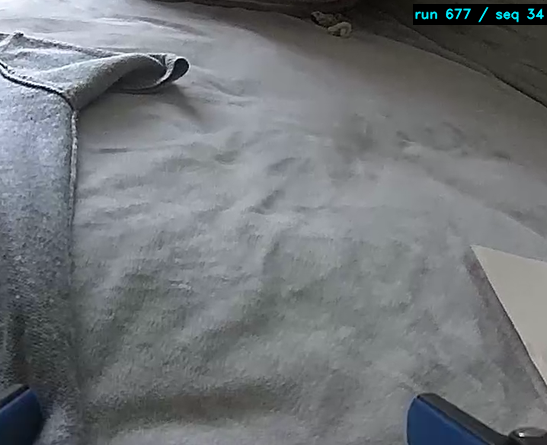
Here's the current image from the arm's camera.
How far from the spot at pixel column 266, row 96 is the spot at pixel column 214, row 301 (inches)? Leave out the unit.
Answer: 10.9
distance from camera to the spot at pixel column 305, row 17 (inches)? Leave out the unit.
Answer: 36.1
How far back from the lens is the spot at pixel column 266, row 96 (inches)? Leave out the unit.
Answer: 17.3
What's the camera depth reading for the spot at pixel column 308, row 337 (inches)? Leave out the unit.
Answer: 7.4
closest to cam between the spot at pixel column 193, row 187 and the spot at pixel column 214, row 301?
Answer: spot at pixel column 214, row 301
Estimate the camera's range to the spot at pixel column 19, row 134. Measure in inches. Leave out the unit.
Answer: 10.3
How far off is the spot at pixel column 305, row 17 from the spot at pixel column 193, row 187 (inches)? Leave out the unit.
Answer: 28.7
